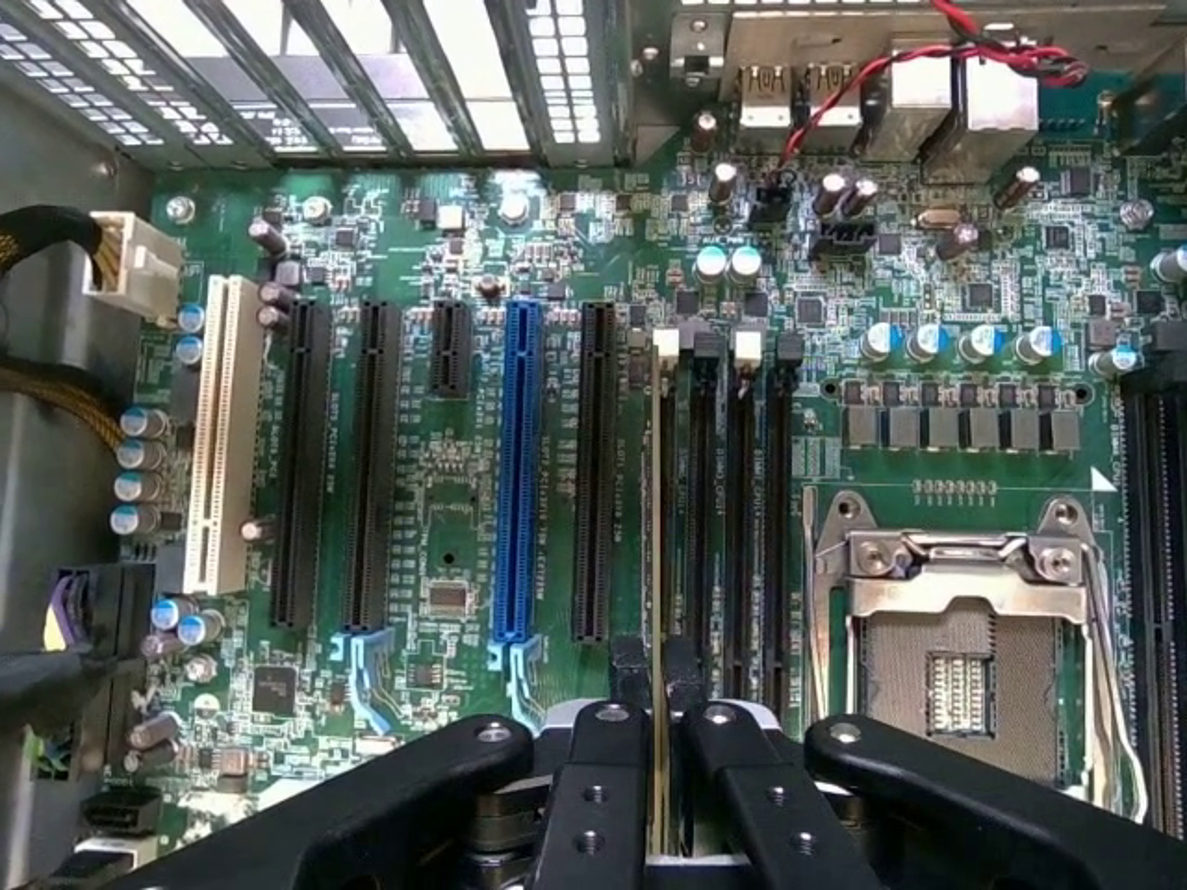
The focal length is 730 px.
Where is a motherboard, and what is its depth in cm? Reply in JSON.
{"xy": [516, 436], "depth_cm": 19.5}
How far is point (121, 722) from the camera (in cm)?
19.3
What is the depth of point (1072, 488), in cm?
19.0
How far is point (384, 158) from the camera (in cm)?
20.8
